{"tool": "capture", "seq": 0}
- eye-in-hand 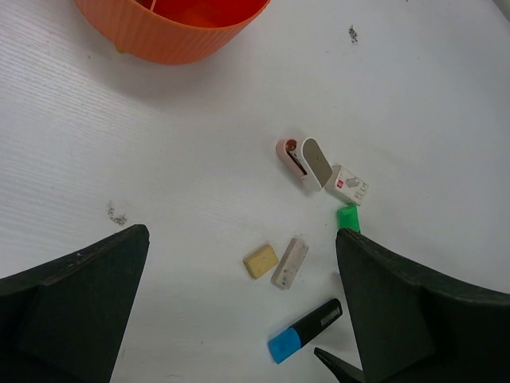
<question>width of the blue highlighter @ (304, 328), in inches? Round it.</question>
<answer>1</answer>
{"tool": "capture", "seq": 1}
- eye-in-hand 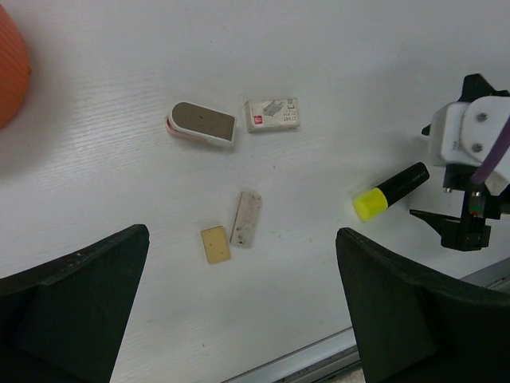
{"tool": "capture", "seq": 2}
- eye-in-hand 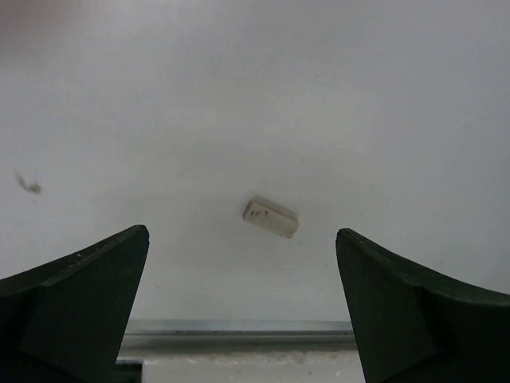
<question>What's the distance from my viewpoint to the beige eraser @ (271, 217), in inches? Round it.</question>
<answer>12</answer>
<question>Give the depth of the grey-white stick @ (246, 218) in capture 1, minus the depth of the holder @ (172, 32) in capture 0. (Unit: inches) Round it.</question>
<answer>4</answer>
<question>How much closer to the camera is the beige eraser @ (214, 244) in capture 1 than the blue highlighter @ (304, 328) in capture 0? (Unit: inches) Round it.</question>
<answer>2</answer>
